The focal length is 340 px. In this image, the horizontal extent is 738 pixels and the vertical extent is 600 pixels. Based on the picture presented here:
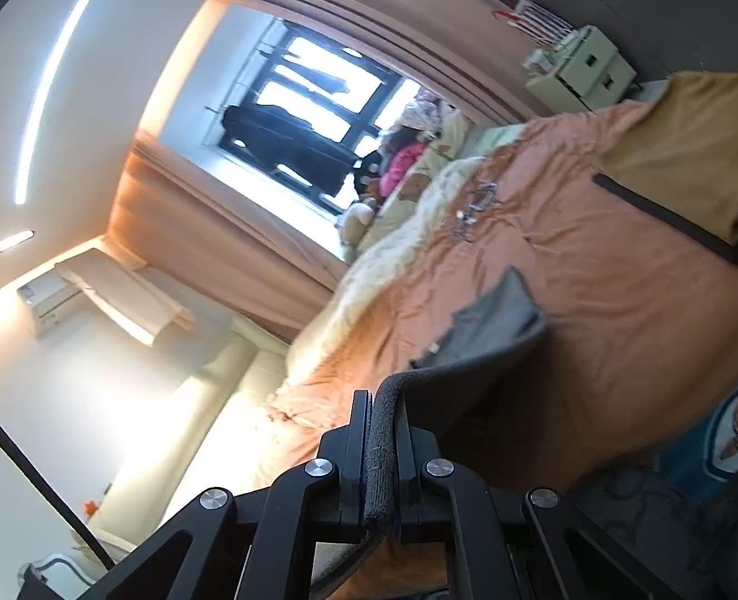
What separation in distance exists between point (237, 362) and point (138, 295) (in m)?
0.735

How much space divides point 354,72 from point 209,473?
2609mm

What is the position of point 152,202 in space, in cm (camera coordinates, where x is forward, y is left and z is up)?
(185.5, 134.6, 62.0)

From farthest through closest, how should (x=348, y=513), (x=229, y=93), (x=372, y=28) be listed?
1. (x=229, y=93)
2. (x=372, y=28)
3. (x=348, y=513)

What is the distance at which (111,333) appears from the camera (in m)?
1.664

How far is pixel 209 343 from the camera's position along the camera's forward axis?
2.034 meters

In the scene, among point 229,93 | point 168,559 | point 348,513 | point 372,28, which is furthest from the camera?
point 229,93

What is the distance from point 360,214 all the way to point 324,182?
0.478 m

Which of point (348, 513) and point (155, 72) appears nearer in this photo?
point (348, 513)

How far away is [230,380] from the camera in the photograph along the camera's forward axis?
6.311 feet

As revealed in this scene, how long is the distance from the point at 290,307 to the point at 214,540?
219.5cm

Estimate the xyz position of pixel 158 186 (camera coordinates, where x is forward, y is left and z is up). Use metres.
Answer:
(1.812, 1.285, 0.701)

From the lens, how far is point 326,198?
232.7 cm

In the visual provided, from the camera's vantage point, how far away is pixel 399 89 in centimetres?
219.9

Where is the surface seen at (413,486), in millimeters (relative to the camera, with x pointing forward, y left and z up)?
(76, -10, -44)

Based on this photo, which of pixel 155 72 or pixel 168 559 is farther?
pixel 155 72

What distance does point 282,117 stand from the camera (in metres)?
2.124

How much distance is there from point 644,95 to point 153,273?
9.829 feet

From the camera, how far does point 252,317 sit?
7.442ft

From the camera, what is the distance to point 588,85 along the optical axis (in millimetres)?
1183

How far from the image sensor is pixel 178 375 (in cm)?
174.0

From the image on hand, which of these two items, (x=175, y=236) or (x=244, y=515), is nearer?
(x=244, y=515)

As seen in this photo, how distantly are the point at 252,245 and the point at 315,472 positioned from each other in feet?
6.842
